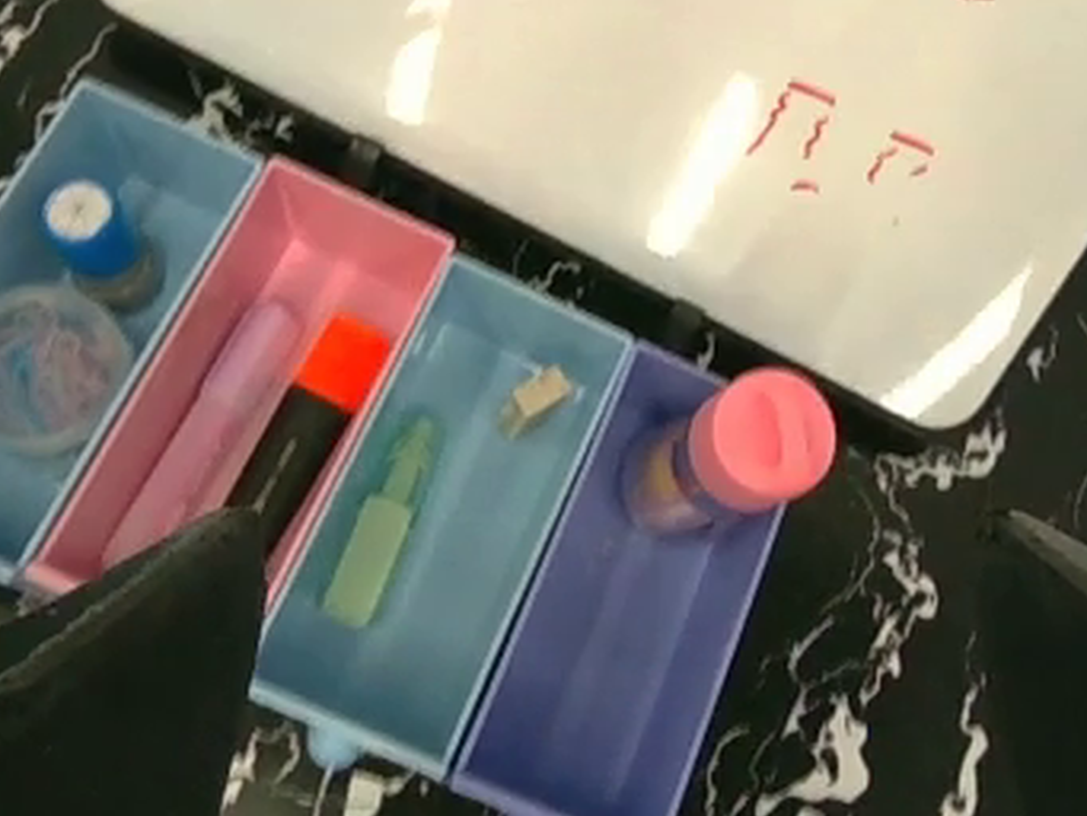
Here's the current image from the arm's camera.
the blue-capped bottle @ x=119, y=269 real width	2.9 cm
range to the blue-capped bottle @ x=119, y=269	46.1 cm
